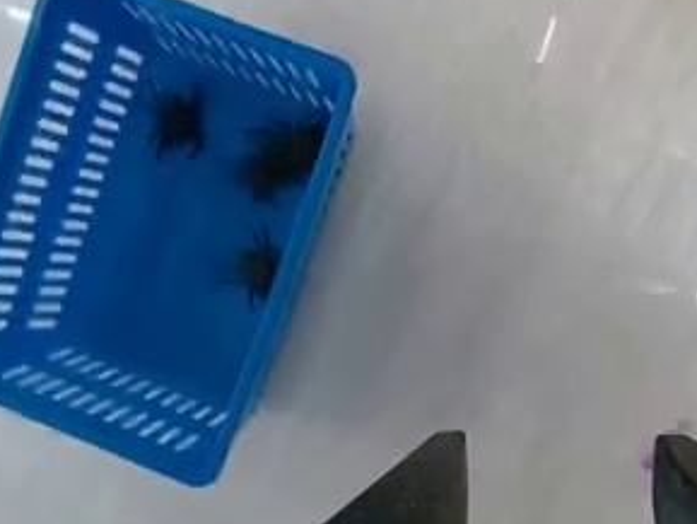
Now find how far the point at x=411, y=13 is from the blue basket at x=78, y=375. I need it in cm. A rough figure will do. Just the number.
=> 19
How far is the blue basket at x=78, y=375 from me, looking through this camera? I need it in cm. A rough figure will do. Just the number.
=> 32
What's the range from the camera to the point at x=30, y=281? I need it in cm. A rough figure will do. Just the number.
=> 33
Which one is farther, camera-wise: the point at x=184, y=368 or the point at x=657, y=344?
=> point at x=184, y=368
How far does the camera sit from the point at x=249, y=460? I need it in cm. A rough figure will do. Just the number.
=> 33
